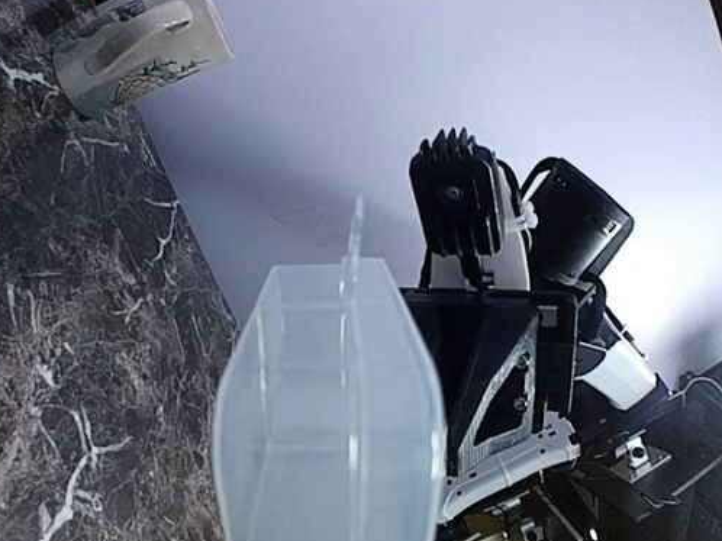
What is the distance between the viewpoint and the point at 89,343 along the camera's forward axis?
0.864ft

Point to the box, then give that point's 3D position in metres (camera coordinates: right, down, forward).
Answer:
[328, 443], at (-0.003, 0.019, 0.053)

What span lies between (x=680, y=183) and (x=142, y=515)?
89.0cm

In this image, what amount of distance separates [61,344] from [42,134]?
15.6cm

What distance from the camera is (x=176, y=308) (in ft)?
1.418

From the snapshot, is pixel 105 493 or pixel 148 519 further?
pixel 148 519

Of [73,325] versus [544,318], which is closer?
[544,318]

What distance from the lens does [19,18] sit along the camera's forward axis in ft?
0.937

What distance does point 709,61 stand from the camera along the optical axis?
0.674m

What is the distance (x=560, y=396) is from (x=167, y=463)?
0.247 m

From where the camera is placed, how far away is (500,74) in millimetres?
659

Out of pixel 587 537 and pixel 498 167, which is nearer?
pixel 498 167

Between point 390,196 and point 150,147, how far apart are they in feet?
1.079

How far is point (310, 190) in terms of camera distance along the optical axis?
667 millimetres

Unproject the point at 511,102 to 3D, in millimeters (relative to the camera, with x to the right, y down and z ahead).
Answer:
(219, -241, 671)

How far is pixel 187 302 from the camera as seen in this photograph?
0.470 meters

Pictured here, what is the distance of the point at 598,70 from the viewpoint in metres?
0.667

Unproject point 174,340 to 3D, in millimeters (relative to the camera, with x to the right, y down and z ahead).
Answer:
(-158, 59, 399)
